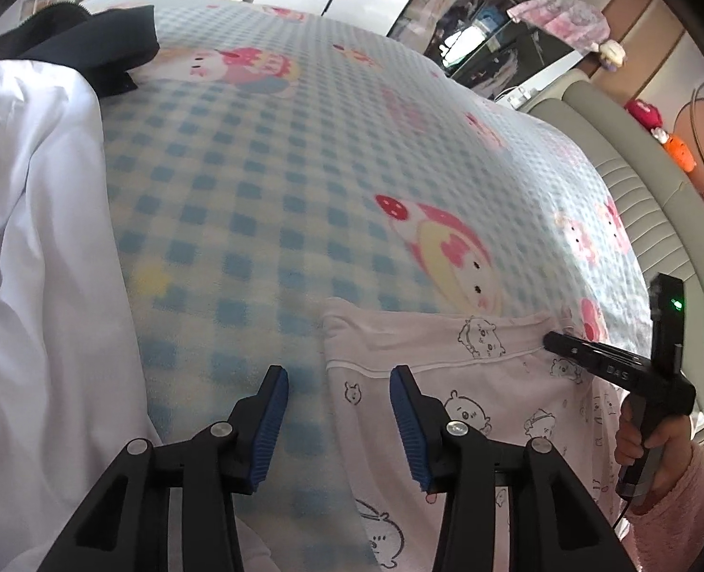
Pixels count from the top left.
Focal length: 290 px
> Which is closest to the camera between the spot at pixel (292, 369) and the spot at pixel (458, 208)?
the spot at pixel (292, 369)
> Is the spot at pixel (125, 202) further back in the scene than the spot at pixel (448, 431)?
yes
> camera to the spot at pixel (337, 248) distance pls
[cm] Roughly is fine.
18 centimeters
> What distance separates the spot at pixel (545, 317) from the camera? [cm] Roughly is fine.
22 centimeters
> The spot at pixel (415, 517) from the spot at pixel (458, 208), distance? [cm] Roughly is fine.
28 centimeters
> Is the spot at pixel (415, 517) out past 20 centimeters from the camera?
no
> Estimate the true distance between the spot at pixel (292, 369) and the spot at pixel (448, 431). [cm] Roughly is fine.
7 centimeters
